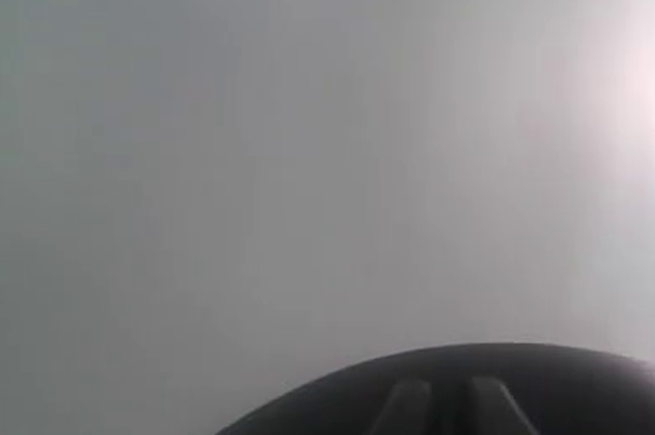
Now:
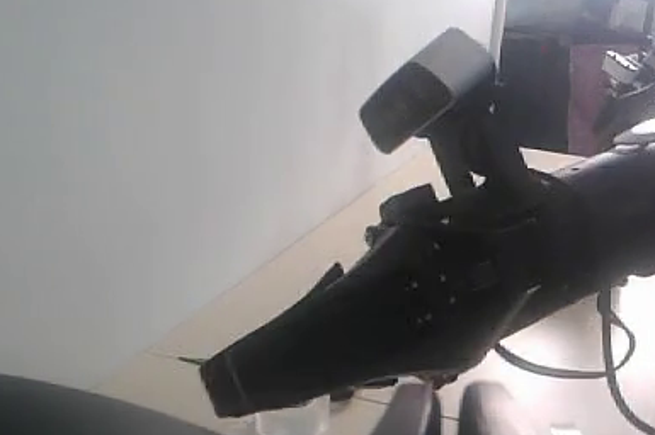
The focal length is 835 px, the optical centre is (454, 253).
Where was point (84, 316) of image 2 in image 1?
out of view
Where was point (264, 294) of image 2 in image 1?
out of view
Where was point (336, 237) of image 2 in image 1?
out of view
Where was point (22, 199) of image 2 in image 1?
out of view
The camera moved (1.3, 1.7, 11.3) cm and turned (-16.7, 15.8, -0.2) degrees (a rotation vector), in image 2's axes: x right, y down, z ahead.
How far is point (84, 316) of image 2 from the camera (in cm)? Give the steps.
In image 1: out of view, so can't triangulate
Depth ≈ 77.1 cm
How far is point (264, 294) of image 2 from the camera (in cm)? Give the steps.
In image 1: out of view, so can't triangulate
Depth ≈ 105.1 cm
